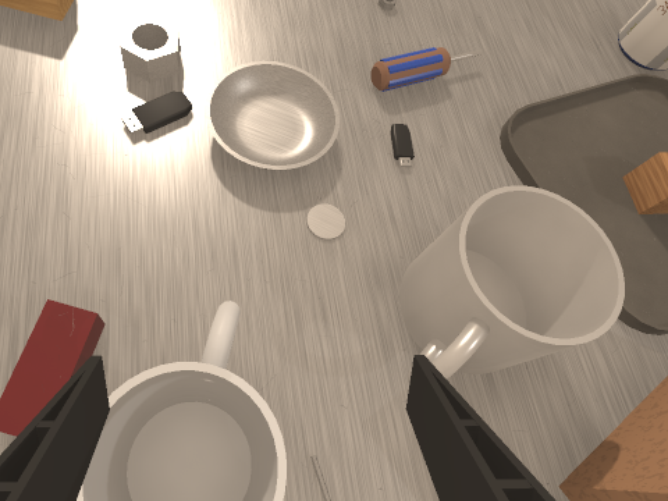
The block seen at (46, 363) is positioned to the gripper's left.
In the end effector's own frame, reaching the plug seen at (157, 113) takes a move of 0.068 m left, 0.043 m up and 0.228 m forward.
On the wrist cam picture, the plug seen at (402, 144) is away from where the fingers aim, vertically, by 0.021 m up.
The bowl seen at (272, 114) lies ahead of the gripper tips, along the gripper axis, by 0.242 m.
